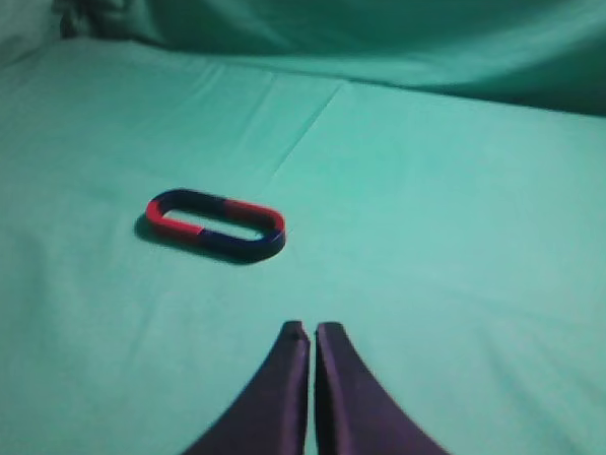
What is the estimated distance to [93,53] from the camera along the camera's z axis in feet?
3.139

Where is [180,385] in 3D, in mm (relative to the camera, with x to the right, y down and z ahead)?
(-97, 125, 405)

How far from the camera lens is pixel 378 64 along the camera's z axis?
778mm

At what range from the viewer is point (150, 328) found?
450 mm

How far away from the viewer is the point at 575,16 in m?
0.621

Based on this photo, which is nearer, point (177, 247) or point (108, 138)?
point (177, 247)

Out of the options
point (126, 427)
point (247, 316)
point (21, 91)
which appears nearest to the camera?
point (126, 427)

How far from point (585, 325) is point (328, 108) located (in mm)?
448

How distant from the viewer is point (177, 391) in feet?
1.315

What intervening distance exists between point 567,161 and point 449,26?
262mm

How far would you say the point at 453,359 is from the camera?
1.340 ft

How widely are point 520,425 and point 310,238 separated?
0.255m

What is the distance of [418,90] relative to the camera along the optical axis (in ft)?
2.474

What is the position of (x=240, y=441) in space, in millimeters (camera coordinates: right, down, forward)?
(-9, 29, 70)

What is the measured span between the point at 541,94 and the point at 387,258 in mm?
384

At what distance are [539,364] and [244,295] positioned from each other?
25.8cm

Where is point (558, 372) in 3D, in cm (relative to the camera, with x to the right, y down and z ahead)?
(20.0, 11.3, 39.4)

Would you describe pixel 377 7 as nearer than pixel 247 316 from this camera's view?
No

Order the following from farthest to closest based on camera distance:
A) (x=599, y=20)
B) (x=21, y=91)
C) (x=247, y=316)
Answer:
1. (x=21, y=91)
2. (x=599, y=20)
3. (x=247, y=316)

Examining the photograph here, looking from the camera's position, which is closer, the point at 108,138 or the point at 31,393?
the point at 31,393

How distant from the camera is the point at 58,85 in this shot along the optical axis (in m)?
0.861

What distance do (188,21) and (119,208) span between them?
0.464 m

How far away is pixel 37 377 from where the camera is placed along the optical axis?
41.8cm
